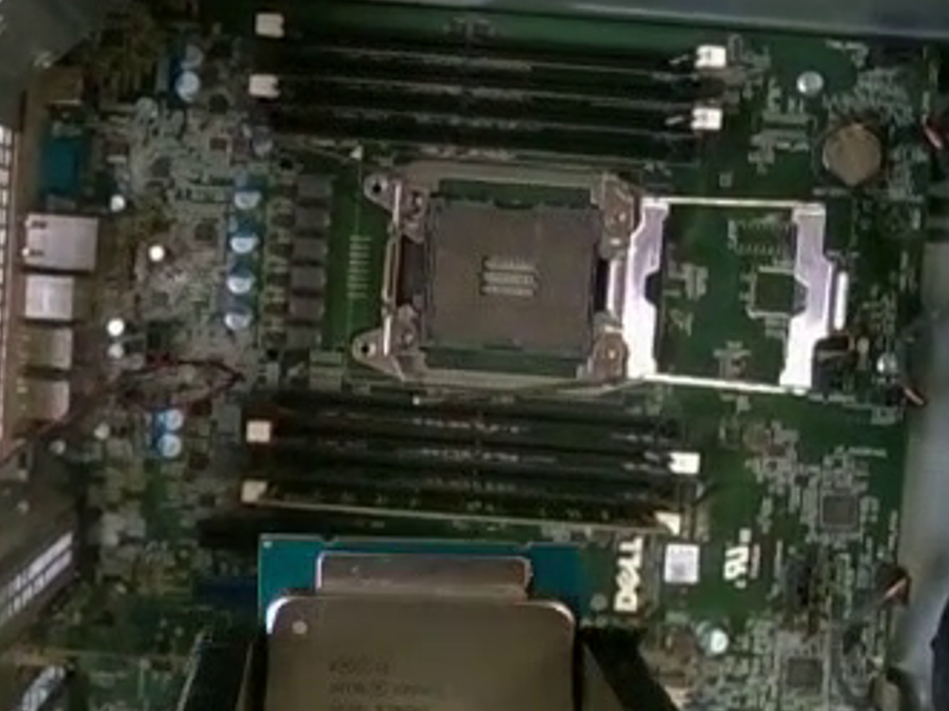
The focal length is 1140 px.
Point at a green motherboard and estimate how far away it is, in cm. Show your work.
Position in the image: (477, 276)
Opposite edges: (83, 349), (903, 420)
Apparent span = sqrt((903 - 83)^2 + (420 - 349)^2) = 823 px
Physical span ≈ 28.6 cm
Distance from the camera = focal length * physical span / apparent span = 1140 * 28.6 / 823 = 39.6 cm
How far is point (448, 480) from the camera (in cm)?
39.2
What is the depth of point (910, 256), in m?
0.392
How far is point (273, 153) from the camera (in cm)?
39.2
